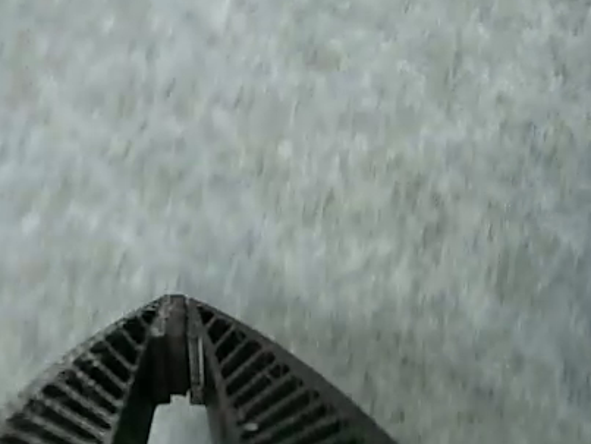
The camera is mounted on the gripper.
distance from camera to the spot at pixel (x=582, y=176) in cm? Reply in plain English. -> By my estimate, the spot at pixel (x=582, y=176) is 16.5 centimetres from the camera.
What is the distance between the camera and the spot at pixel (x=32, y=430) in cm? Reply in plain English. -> The distance between the camera and the spot at pixel (x=32, y=430) comes out to 8.8 centimetres.
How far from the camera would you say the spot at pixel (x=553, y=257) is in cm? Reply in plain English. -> The camera sees the spot at pixel (x=553, y=257) at a depth of 16.0 centimetres.
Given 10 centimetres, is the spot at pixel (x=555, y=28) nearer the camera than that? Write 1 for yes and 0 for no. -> 0
